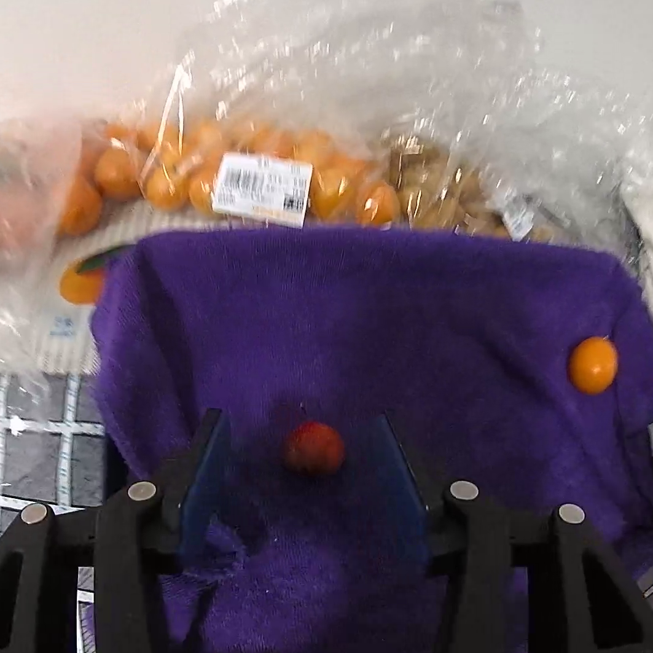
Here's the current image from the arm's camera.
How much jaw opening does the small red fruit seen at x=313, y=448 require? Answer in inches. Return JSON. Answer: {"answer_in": 0.9}
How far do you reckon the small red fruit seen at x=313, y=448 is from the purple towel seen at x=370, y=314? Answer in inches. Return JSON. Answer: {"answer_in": 3.3}
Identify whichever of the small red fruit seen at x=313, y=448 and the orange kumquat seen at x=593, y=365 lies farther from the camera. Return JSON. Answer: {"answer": "orange kumquat"}
